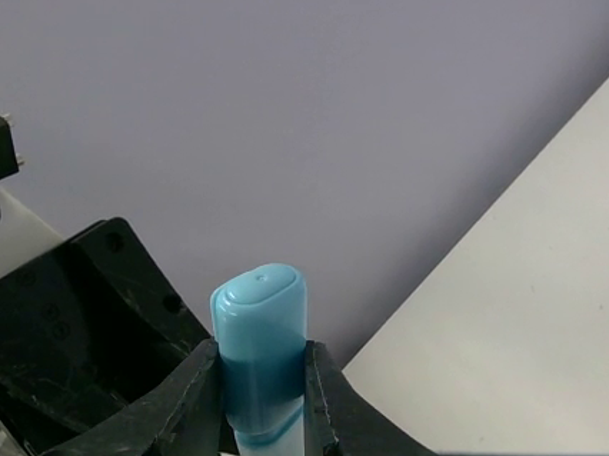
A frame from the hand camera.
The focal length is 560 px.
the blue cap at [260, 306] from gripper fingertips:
2.3 centimetres
